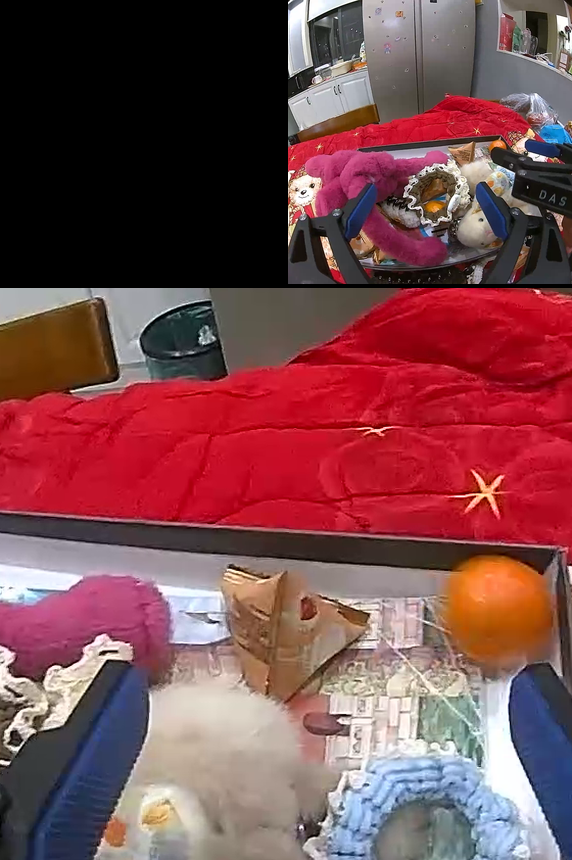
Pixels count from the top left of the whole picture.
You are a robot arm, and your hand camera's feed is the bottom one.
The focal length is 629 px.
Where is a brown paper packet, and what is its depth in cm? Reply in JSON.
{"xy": [288, 622], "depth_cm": 20.0}
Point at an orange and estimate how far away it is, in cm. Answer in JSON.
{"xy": [499, 609], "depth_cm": 20.0}
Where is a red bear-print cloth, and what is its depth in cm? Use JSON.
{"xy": [441, 428], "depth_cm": 32.2}
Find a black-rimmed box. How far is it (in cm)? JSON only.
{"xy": [237, 537], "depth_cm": 24.1}
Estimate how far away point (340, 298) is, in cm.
113.2
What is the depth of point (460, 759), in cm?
17.6
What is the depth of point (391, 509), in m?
0.288
